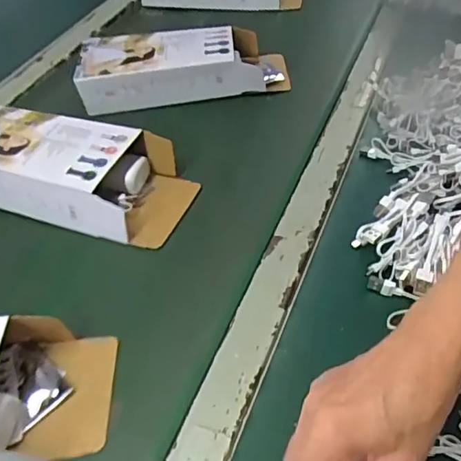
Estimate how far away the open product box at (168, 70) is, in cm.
66.3
